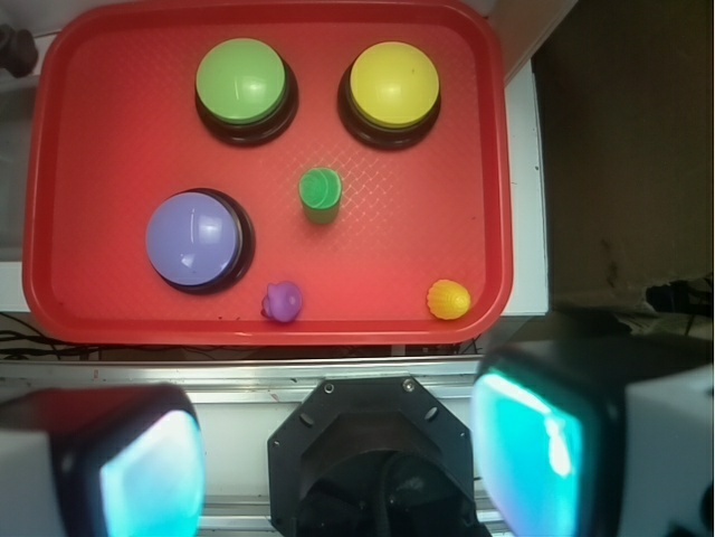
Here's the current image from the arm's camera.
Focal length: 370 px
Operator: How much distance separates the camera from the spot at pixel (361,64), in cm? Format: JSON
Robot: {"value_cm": 27.5}
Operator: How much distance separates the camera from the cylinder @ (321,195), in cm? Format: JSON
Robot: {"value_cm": 24.5}
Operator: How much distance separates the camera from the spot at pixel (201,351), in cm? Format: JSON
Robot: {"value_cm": 28.9}
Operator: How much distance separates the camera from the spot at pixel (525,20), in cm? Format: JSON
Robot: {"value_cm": 26.4}
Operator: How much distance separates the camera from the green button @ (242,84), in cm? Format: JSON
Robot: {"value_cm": 27.9}
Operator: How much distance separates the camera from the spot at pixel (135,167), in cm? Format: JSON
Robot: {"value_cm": 30.5}
